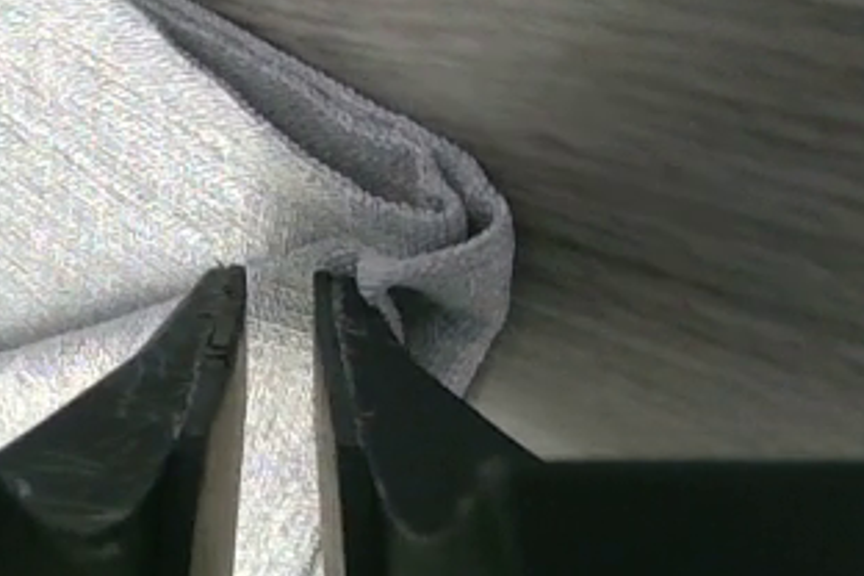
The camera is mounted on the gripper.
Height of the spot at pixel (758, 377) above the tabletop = 0 cm
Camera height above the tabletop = 11 cm
